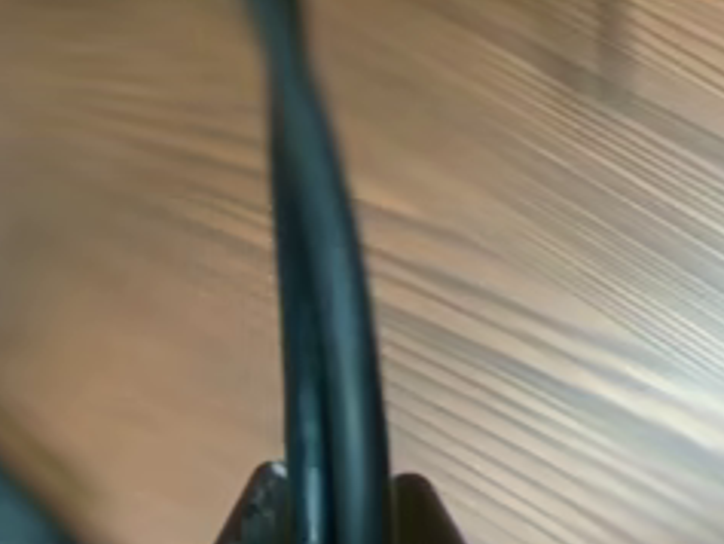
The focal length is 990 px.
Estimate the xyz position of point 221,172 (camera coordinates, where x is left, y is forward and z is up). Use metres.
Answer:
(0.067, 0.475, 0.048)

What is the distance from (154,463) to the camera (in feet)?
1.501

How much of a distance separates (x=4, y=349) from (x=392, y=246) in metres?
0.203

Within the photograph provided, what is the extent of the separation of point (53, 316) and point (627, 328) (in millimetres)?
271

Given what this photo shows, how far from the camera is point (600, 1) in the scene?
0.431 m

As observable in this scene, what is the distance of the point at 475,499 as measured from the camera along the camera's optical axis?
16.12 inches

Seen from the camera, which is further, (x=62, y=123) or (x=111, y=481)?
(x=62, y=123)

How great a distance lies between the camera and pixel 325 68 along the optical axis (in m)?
0.468

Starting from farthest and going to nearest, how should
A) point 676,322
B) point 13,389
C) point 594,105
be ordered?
1. point 13,389
2. point 594,105
3. point 676,322

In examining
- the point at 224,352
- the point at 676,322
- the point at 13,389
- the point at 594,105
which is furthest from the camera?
the point at 13,389

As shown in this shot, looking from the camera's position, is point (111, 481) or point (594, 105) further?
point (111, 481)

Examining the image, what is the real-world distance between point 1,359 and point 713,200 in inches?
13.40

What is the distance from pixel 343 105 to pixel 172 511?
19.7 cm

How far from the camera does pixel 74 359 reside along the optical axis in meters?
0.481

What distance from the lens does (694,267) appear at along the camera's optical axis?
39.8cm

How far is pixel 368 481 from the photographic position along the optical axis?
0.279 feet

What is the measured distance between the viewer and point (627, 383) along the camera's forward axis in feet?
1.307

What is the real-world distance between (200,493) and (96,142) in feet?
0.601

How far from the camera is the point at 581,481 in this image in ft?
1.305

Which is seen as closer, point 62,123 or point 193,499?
point 193,499

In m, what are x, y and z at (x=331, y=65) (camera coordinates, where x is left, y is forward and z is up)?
(0.015, 0.468, 0.099)

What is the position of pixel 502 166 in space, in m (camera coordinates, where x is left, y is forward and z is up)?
(-0.062, 0.431, 0.047)

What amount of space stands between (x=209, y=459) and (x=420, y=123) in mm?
176
